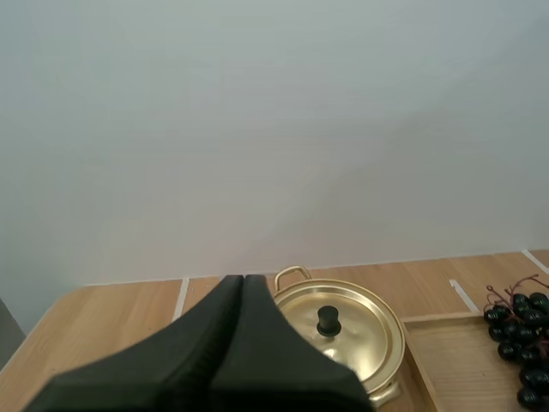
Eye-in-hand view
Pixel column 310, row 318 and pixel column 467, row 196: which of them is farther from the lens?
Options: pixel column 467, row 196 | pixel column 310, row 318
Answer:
pixel column 467, row 196
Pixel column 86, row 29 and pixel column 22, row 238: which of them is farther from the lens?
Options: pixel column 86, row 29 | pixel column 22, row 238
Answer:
pixel column 22, row 238
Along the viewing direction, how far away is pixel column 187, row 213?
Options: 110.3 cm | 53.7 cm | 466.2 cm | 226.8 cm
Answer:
53.7 cm
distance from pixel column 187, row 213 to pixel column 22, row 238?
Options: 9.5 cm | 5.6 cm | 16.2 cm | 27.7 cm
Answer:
27.7 cm
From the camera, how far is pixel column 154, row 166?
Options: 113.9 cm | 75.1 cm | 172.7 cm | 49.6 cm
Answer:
49.6 cm
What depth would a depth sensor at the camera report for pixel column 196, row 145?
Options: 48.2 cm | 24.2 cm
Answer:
48.2 cm
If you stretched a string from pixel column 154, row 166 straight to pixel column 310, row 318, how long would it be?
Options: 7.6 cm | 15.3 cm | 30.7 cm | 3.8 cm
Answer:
30.7 cm
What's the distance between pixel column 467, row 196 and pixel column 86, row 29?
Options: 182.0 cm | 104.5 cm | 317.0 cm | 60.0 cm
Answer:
60.0 cm
